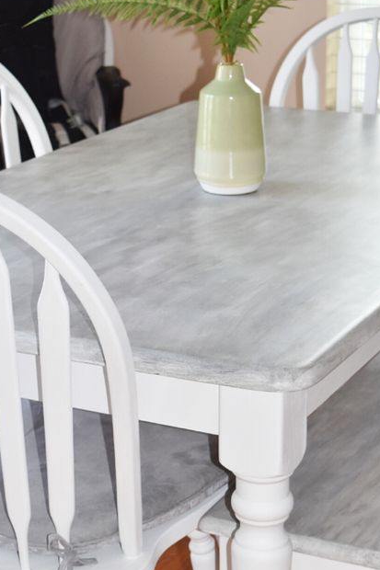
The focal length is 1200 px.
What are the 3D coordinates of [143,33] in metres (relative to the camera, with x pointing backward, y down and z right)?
(-4.04, -0.85, -0.16)

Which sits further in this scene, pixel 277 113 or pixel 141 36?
pixel 141 36

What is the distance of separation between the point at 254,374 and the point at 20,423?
277 millimetres

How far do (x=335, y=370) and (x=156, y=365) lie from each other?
245 millimetres

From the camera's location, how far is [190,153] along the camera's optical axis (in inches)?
90.5

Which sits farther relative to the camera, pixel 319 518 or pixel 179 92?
pixel 179 92

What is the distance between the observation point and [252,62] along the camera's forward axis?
12.5ft

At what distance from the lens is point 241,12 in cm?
184

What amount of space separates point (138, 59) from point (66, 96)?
49 cm

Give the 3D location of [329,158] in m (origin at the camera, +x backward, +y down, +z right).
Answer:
(-2.23, -0.24, 0.26)

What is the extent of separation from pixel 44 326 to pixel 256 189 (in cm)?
77

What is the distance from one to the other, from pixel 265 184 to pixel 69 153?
1.47 feet

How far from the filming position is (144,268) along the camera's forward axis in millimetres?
1643

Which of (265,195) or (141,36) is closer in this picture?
(265,195)

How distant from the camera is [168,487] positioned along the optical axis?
160cm

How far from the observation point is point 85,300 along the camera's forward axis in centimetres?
131

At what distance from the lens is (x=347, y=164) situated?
2187 millimetres

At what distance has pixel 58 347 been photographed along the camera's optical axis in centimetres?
133

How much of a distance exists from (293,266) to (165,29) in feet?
7.96

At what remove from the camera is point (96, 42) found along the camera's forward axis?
11.9ft

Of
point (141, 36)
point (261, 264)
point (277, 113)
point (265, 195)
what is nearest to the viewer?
point (261, 264)

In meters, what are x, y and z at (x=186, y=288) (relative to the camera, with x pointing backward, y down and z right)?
(-1.57, 0.00, 0.00)

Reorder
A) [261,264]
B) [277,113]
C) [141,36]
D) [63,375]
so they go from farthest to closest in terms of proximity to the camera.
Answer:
[141,36] → [277,113] → [261,264] → [63,375]
